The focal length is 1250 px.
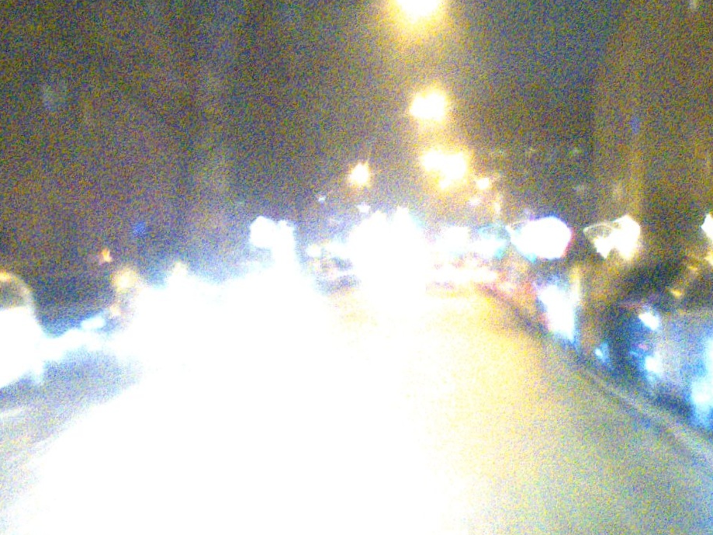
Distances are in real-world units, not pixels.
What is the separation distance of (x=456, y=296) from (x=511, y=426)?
1663 inches

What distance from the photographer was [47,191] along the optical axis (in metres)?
60.2

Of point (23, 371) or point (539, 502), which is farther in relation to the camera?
point (23, 371)

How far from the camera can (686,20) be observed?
63.1m

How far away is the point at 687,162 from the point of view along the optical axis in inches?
2486

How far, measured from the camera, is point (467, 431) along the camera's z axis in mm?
11604

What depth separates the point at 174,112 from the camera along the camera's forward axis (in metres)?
46.5

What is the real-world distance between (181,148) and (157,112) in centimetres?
432

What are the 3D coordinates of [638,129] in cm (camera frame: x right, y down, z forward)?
(1462, -682, 6397)

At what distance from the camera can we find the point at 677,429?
10727 millimetres

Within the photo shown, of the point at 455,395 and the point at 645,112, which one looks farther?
the point at 645,112

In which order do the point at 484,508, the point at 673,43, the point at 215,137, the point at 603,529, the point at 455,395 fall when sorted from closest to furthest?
the point at 603,529 → the point at 484,508 → the point at 455,395 → the point at 215,137 → the point at 673,43

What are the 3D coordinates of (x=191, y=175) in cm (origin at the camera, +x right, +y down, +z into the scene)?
(-657, -353, 5086)

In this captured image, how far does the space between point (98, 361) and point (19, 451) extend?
7.98 m

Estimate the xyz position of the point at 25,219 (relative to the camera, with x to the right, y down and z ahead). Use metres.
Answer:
(-14.75, -2.08, 57.80)

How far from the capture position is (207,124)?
2002 inches

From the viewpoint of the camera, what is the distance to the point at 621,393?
15.1m

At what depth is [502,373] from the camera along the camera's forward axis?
17.9 meters

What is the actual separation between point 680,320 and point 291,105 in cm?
3712

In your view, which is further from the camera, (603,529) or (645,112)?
(645,112)

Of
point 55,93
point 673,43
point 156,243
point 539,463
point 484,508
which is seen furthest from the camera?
point 673,43

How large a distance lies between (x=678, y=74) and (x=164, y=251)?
89.2 ft

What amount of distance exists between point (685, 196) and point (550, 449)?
180ft
